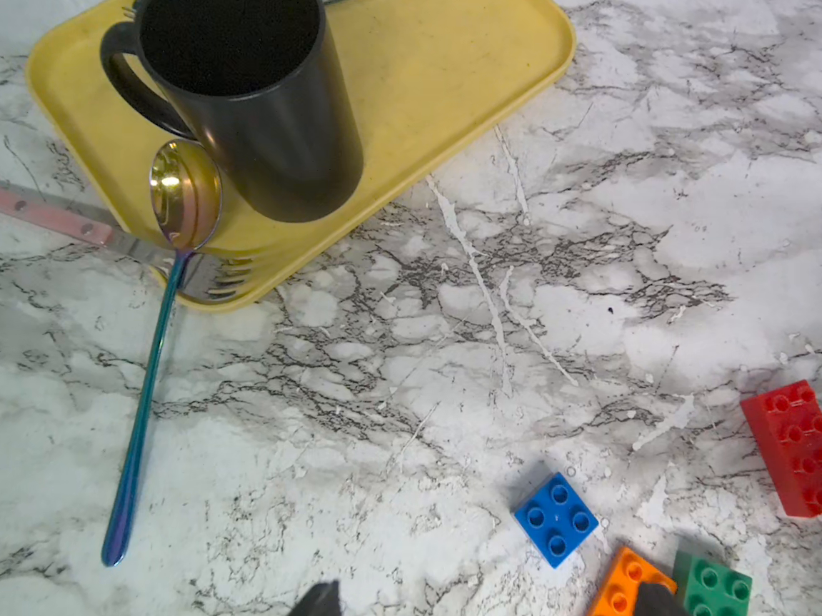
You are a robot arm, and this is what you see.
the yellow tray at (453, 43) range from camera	12.6 in
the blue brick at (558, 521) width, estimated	1.2 in
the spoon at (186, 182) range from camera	9.9 in
